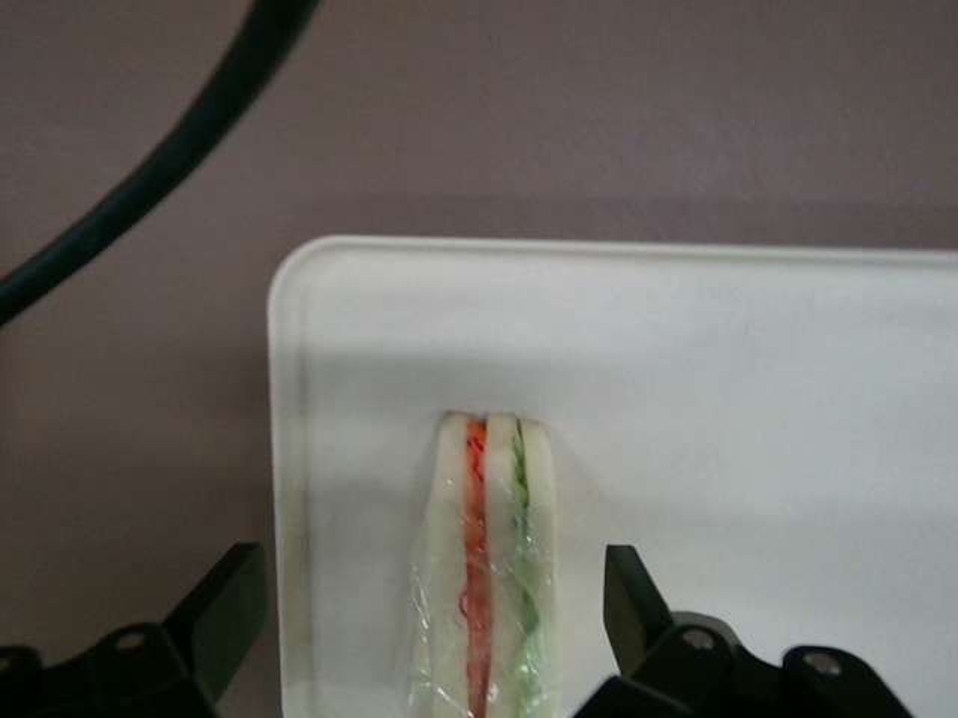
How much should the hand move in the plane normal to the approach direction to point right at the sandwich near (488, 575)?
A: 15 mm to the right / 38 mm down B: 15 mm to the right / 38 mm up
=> A: 15 mm to the right / 38 mm down
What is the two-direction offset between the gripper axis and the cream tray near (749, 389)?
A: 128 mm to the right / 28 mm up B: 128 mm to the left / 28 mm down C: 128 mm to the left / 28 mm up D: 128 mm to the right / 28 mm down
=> A: 128 mm to the right / 28 mm up
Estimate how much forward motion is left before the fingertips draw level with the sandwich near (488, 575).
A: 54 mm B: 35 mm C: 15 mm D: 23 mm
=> A: 54 mm
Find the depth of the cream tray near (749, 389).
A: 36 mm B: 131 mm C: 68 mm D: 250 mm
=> D: 250 mm
